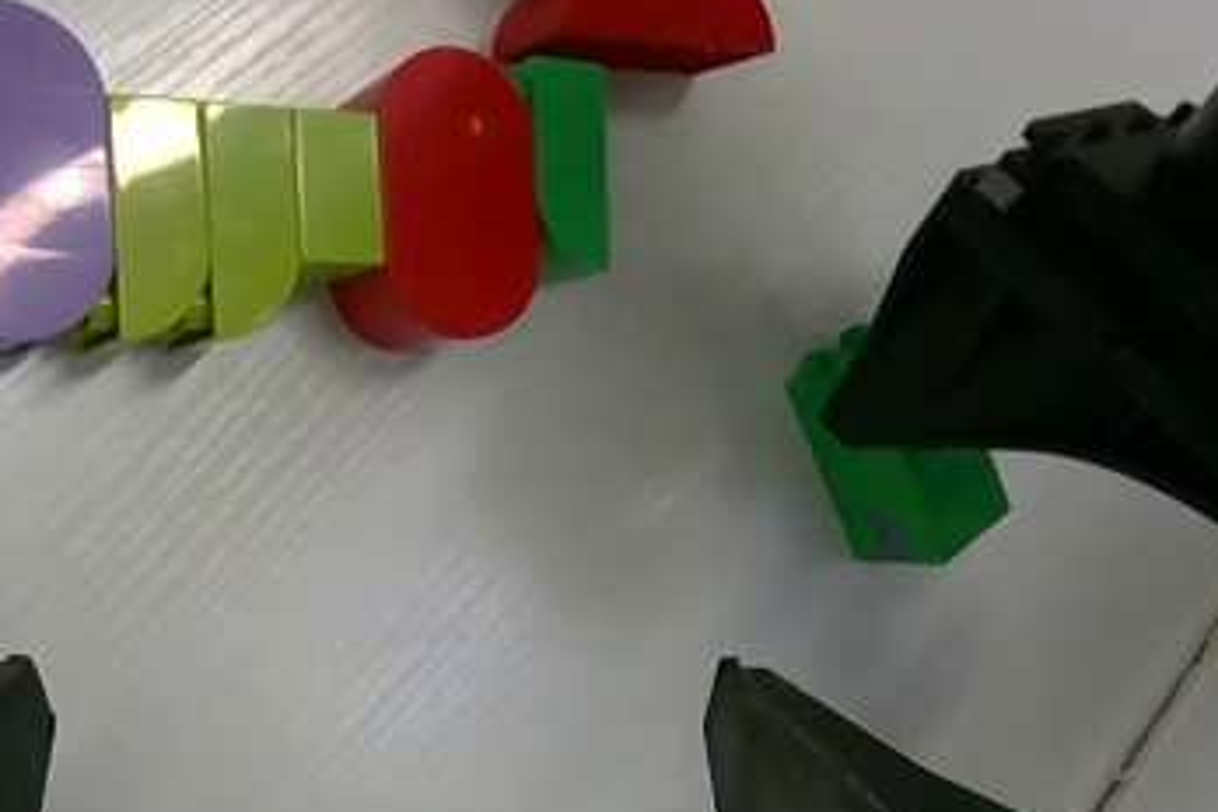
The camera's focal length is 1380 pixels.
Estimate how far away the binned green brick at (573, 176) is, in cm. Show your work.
Real size ≈ 4.8 cm
Opposite edges: (556, 62), (589, 273)
Size in pixels = sqrt((589 - 556)^2 + (273 - 62)^2) = 214 px
Depth = focal length * real size / size in pixels = 1380 * 4.8 / 214 = 31.0 cm
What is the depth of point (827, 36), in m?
0.386
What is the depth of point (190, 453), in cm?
30.2
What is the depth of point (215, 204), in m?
0.272
